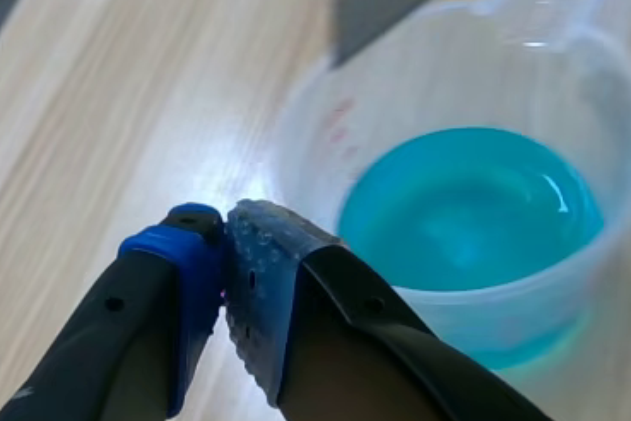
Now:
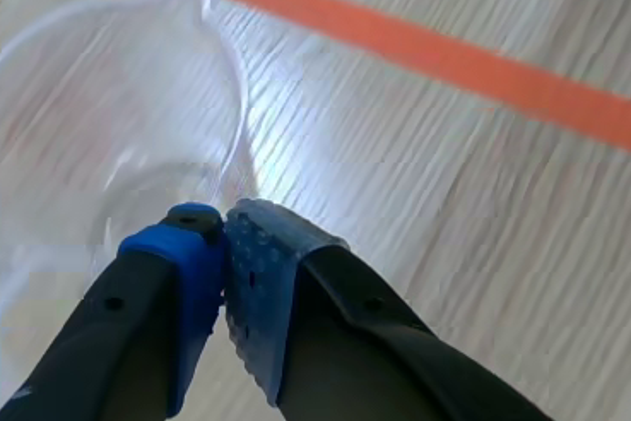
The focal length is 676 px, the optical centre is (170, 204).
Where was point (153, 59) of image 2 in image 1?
out of view
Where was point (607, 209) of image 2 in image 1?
out of view
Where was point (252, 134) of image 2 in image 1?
out of view
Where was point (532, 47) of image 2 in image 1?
out of view
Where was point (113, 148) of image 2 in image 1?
out of view
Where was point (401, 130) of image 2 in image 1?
out of view
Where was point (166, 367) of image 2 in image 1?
on the gripper
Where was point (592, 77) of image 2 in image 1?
out of view
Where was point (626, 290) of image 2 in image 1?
out of view
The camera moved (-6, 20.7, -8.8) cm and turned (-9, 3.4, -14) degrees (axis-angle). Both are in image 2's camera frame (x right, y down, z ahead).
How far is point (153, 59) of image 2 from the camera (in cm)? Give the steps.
Same point in image 1: out of view, so can't triangulate
Estimated depth ≈ 31.7 cm
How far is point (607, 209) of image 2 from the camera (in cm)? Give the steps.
Same point in image 1: out of view, so can't triangulate
Estimated depth ≈ 23.5 cm
